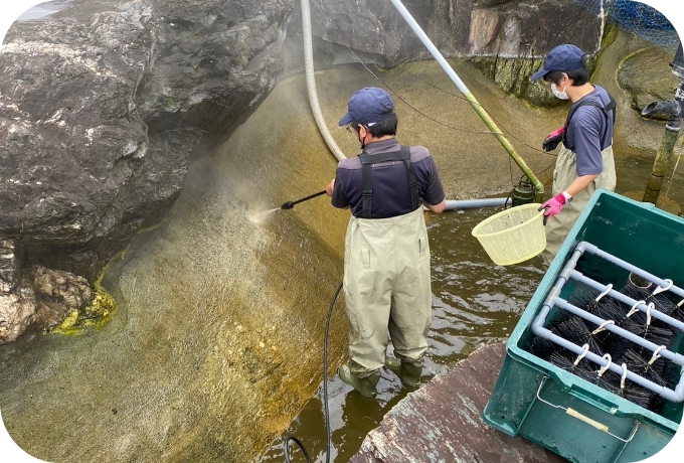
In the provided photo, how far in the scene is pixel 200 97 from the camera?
4328mm

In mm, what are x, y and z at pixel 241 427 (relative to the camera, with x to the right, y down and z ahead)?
(-712, 1393, 3887)

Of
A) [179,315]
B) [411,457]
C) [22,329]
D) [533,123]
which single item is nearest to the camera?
[411,457]

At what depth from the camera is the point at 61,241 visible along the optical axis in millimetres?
3605

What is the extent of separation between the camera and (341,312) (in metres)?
4.85

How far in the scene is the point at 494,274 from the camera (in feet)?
17.8

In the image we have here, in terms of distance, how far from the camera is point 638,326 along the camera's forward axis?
2867mm

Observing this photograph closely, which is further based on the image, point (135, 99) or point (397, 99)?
point (397, 99)

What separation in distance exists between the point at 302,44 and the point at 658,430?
534 centimetres

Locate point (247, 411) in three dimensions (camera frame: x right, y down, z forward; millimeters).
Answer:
(-683, 1304, 3965)

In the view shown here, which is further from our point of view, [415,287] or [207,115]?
[207,115]

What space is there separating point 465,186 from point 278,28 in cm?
302

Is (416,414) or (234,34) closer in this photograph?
(416,414)

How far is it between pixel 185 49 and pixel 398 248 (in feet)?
7.60

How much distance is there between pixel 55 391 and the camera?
351 centimetres

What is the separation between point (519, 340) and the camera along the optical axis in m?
2.59

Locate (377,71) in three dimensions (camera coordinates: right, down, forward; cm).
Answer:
(46, -206, 704)

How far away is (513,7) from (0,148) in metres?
6.48

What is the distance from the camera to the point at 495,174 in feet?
22.8

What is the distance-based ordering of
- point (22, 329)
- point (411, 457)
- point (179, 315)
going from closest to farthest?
point (411, 457) → point (22, 329) → point (179, 315)

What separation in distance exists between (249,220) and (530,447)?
10.1 ft

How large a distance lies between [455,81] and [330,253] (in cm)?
220

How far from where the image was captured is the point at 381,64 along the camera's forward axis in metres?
7.00
